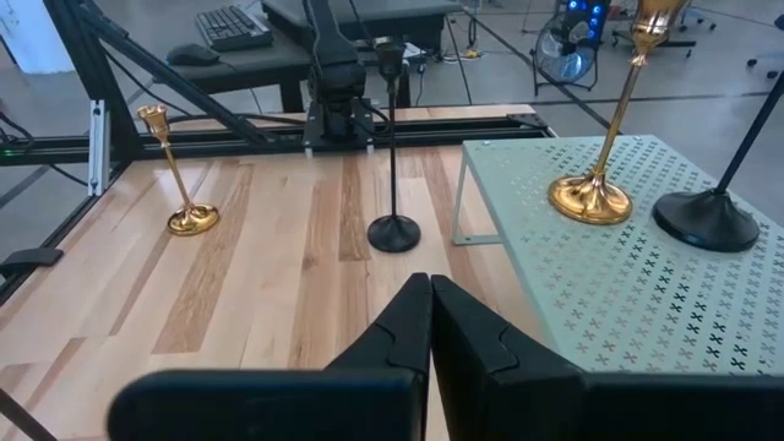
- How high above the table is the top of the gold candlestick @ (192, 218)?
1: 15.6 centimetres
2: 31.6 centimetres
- 1: 15.6 centimetres
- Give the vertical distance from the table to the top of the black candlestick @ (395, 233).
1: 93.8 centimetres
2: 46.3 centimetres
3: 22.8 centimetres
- 3: 22.8 centimetres
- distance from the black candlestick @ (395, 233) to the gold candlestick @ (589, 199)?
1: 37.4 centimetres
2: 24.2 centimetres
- 2: 24.2 centimetres
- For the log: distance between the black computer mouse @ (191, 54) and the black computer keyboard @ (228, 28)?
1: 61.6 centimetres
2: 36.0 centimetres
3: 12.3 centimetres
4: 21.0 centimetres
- 4: 21.0 centimetres
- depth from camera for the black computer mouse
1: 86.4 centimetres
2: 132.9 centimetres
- 1: 86.4 centimetres
